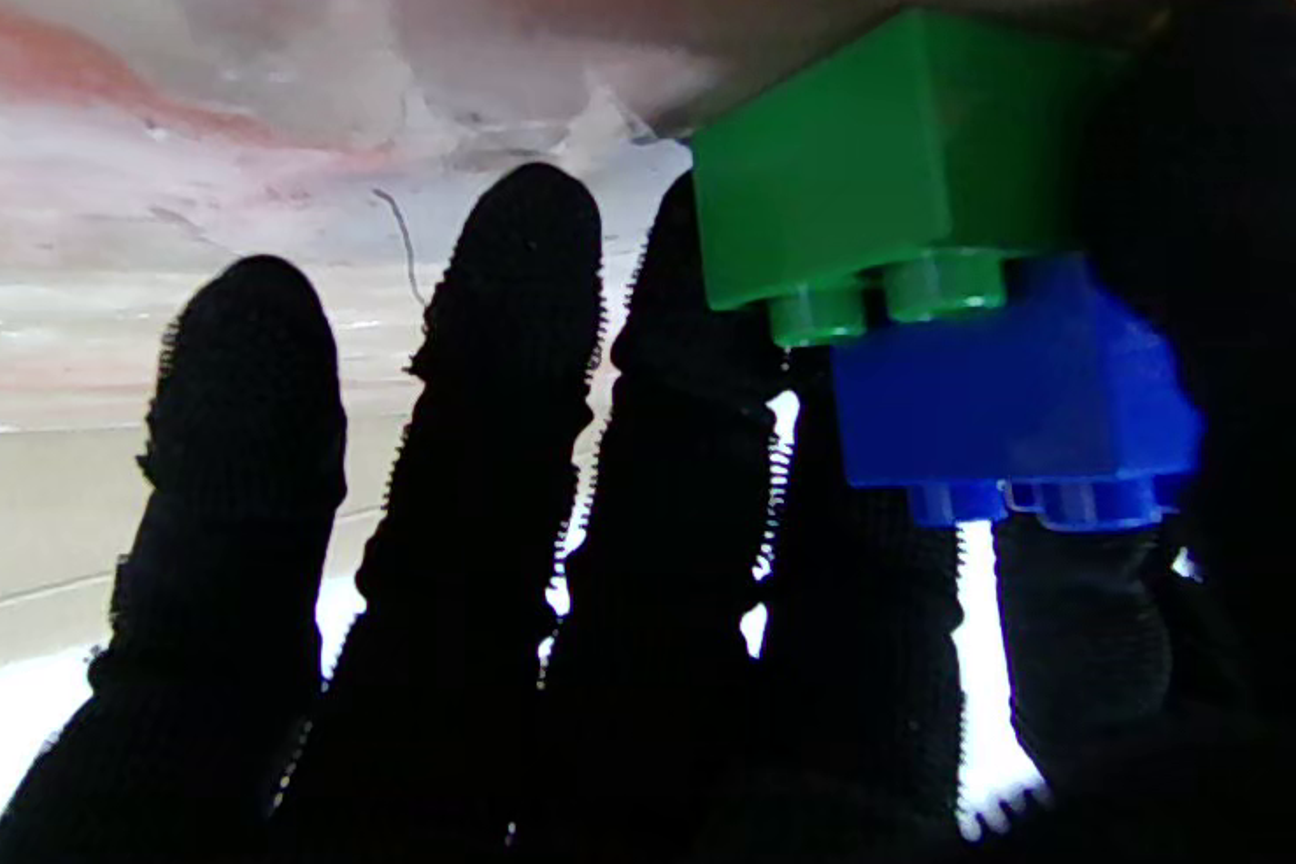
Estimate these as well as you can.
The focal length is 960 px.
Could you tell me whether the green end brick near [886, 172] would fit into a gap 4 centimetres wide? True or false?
true
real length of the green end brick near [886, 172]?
3.4 centimetres
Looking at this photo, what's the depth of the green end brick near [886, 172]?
7.7 centimetres
